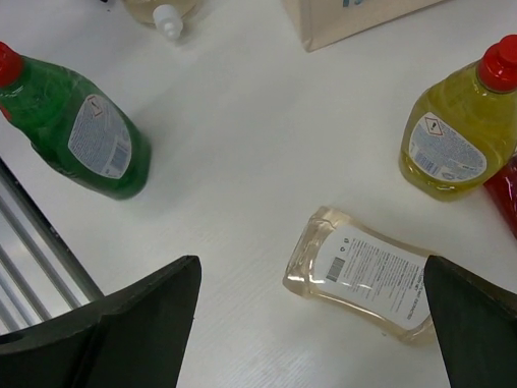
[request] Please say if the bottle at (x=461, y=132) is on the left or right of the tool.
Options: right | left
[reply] right
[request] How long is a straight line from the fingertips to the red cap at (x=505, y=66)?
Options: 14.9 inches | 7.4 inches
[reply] 7.4 inches
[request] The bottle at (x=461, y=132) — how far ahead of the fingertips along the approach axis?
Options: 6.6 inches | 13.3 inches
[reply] 6.6 inches
